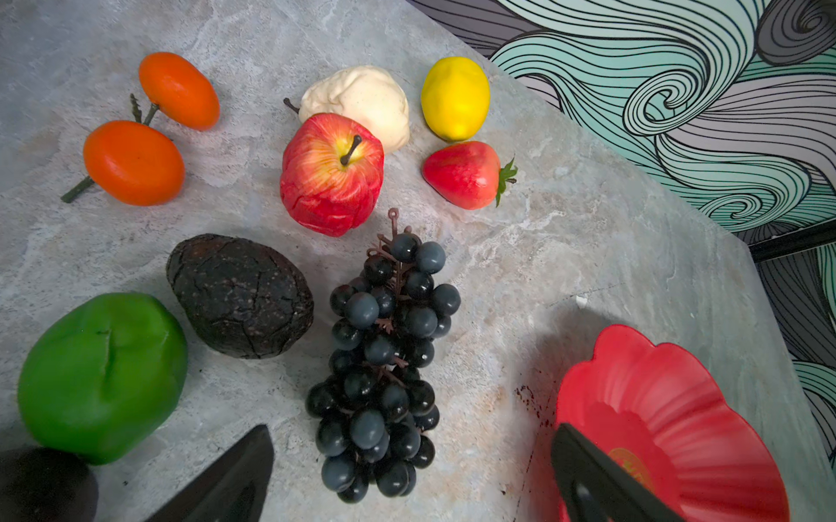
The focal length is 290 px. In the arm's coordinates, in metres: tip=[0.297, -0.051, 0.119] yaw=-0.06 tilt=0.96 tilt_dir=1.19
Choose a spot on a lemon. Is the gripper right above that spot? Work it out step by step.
Lemon: pixel (457, 89)
Where the gripper would land: (362, 423)
Gap right in the picture ~ 0.073 m
Gap up in the picture ~ 0.264 m
Picture right, in the arm's axes = (cos(yaw), sin(yaw)) = (cos(-0.06), sin(-0.06)) = (0.998, -0.060)
Picture up, in the arm's axes = (-sin(yaw), cos(yaw)) = (0.060, 0.998)
Move = gap right * picture right + gap up * picture up = 0.073 * (0.998, -0.060) + 0.264 * (0.060, 0.998) = (0.089, 0.259) m
New position = tip + move = (0.297, -0.051) + (0.089, 0.259) = (0.386, 0.208) m
Length of the move = sqrt(0.089**2 + 0.259**2) = 0.274 m
Lined up (within 0.02 m)? 0.274 >= 0.02, so no
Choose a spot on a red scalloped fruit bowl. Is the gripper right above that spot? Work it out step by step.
Red scalloped fruit bowl: pixel (642, 399)
Where the gripper would land: (362, 423)
Gap right in the picture ~ 0.298 m
Gap up in the picture ~ 0.012 m
Picture right, in the arm's axes = (cos(yaw), sin(yaw)) = (cos(-0.06), sin(-0.06)) = (0.998, -0.060)
Picture up, in the arm's axes = (-sin(yaw), cos(yaw)) = (0.060, 0.998)
Move = gap right * picture right + gap up * picture up = 0.298 * (0.998, -0.060) + 0.012 * (0.060, 0.998) = (0.298, -0.006) m
New position = tip + move = (0.297, -0.051) + (0.298, -0.006) = (0.595, -0.057) m
Length of the move = sqrt(0.298**2 + (-0.006)**2) = 0.298 m
Lined up (within 0.02 m)? 0.298 >= 0.02, so no
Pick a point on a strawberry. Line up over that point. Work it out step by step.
Strawberry: pixel (463, 172)
Where the gripper would land: (362, 423)
Gap right in the picture ~ 0.083 m
Gap up in the picture ~ 0.186 m
Picture right, in the arm's axes = (cos(yaw), sin(yaw)) = (cos(-0.06), sin(-0.06)) = (0.998, -0.060)
Picture up, in the arm's axes = (-sin(yaw), cos(yaw)) = (0.060, 0.998)
Move = gap right * picture right + gap up * picture up = 0.083 * (0.998, -0.060) + 0.186 * (0.060, 0.998) = (0.094, 0.181) m
New position = tip + move = (0.297, -0.051) + (0.094, 0.181) = (0.391, 0.130) m
Length of the move = sqrt(0.094**2 + 0.181**2) = 0.204 m
Lined up already (within 0.02 m)? 0.204 >= 0.02, so no
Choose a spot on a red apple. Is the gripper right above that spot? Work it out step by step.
Red apple: pixel (332, 162)
Where the gripper would land: (362, 423)
Gap right in the picture ~ -0.032 m
Gap up in the picture ~ 0.130 m
Picture right, in the arm's axes = (cos(yaw), sin(yaw)) = (cos(-0.06), sin(-0.06)) = (0.998, -0.060)
Picture up, in the arm's axes = (-sin(yaw), cos(yaw)) = (0.060, 0.998)
Move = gap right * picture right + gap up * picture up = -0.032 * (0.998, -0.060) + 0.130 * (0.060, 0.998) = (-0.024, 0.132) m
New position = tip + move = (0.297, -0.051) + (-0.024, 0.132) = (0.273, 0.081) m
Length of the move = sqrt((-0.024)**2 + 0.132**2) = 0.134 m
Lined up (within 0.02 m)? 0.134 >= 0.02, so no
